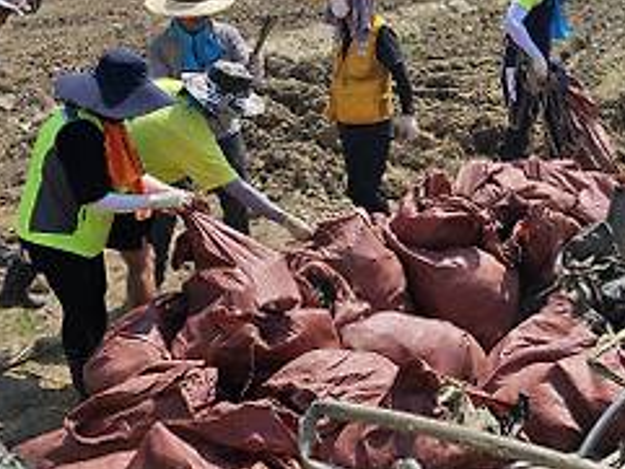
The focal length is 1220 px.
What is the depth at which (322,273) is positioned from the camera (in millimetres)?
3868

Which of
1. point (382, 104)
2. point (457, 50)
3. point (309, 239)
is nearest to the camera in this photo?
point (309, 239)

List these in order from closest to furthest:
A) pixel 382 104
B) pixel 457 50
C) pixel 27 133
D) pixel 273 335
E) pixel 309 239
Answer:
pixel 273 335
pixel 309 239
pixel 382 104
pixel 27 133
pixel 457 50

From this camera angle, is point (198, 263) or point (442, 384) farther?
point (198, 263)

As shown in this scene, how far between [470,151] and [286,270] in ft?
15.8

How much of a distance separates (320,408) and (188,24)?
344 cm

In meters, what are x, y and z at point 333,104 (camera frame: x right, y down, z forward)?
(0.09, -0.58, 5.44)

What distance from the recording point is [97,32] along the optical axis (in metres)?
15.5

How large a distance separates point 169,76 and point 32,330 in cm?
124

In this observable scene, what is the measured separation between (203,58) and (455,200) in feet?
5.54

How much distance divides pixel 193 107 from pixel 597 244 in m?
1.54

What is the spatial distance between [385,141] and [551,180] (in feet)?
3.78

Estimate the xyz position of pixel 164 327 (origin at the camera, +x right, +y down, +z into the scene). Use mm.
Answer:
(-431, 275, 3758)

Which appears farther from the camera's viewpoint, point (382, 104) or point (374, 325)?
point (382, 104)

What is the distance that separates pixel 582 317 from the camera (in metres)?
3.64

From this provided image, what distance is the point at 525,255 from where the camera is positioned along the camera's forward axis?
13.6 feet

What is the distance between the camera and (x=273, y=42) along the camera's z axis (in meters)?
12.9

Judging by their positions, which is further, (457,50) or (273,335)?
(457,50)

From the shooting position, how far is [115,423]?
10.7 feet

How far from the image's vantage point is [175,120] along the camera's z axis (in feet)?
14.7

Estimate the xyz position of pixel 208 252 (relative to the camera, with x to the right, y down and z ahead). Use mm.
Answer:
(-316, 54, 3895)

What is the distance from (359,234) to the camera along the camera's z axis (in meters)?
4.02

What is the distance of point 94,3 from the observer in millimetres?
20504
